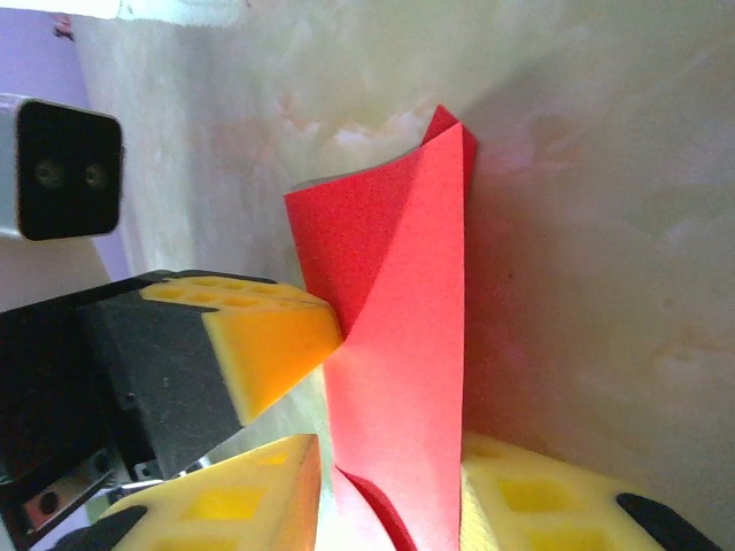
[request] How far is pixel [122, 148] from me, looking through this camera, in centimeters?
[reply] About 16.5 centimeters.
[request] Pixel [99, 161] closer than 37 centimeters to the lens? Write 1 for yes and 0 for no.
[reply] 1
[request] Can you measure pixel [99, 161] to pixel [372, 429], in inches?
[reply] About 5.2 inches.
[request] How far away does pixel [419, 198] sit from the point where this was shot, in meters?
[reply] Somewhere near 0.102 meters.
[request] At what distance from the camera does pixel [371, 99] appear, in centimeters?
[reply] Around 11.1 centimeters.
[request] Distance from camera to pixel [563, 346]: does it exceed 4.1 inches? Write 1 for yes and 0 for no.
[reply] 0
